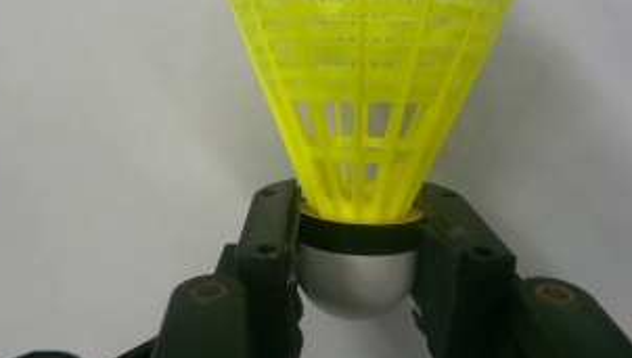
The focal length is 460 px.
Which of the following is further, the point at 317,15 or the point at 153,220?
the point at 153,220

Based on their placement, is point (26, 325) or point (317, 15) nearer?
point (317, 15)

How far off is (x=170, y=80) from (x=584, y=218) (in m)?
0.131

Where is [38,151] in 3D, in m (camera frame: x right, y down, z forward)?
(-0.089, -0.009, 0.143)

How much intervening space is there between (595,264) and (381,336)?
0.213 feet

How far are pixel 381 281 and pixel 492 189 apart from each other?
0.072 meters

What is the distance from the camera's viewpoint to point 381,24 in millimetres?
59

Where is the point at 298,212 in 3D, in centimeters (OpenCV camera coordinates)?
(-0.3, 0.6, 8.2)

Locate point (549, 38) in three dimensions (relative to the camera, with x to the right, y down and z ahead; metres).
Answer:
(0.069, -0.042, 0.137)

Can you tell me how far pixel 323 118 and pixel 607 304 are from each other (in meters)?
0.113

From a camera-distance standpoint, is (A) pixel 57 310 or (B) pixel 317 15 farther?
(A) pixel 57 310

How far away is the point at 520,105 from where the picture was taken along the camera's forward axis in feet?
0.447

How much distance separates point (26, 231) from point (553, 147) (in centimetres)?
16.4

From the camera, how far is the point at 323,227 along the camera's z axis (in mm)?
76

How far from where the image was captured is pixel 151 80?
0.143 m

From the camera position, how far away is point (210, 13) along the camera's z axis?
0.471ft

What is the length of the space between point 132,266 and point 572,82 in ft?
0.471

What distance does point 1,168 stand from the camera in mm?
144

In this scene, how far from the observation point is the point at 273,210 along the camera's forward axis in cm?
8.3

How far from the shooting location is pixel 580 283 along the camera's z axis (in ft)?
0.429

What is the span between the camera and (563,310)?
0.207 ft
